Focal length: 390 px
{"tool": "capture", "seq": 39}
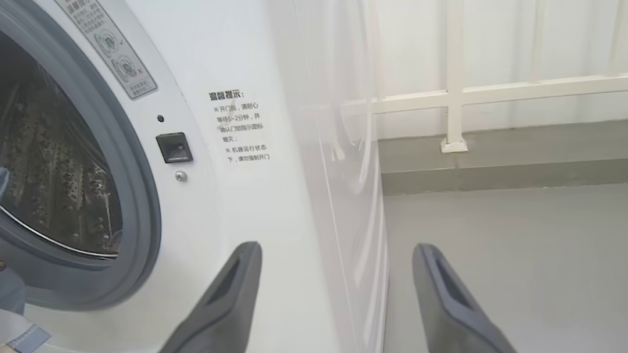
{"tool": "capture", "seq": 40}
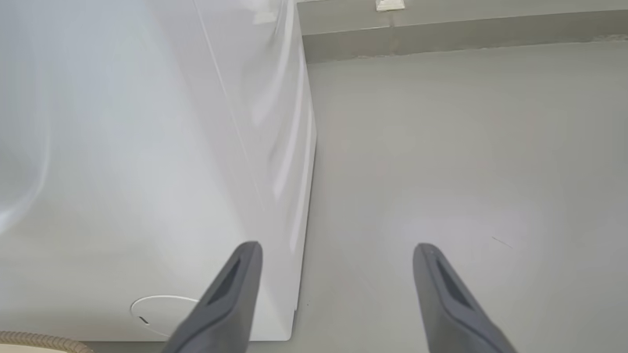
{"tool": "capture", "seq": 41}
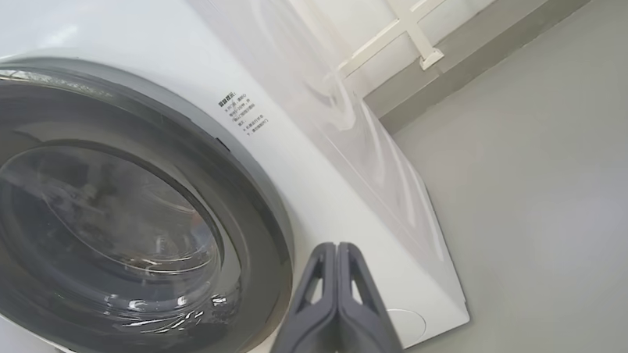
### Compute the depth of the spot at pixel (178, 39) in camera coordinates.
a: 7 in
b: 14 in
b

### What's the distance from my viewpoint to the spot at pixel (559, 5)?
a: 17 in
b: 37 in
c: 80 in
b

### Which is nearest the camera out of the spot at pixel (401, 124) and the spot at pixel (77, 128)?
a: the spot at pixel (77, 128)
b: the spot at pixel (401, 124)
a

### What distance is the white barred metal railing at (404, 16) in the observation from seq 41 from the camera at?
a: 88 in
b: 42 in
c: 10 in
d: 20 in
b

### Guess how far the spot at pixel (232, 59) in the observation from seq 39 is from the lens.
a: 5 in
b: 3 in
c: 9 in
c

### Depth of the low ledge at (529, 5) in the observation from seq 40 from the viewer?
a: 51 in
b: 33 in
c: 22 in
b

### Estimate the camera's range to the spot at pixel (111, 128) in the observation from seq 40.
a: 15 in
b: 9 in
b

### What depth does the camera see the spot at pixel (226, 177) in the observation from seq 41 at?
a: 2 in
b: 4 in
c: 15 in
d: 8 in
c

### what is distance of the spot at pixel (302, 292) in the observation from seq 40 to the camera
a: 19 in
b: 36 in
a

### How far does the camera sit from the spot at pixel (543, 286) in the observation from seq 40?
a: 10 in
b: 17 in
b

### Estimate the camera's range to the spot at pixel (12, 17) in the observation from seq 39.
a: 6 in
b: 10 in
b

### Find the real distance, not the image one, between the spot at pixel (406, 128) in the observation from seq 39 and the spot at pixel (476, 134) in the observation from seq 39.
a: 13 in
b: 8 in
b

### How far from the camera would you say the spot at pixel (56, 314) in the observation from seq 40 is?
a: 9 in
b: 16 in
b

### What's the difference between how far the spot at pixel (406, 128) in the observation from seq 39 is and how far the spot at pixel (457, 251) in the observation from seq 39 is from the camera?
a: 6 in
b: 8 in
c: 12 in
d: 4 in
c

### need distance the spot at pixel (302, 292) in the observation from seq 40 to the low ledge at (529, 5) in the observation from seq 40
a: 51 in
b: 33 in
b

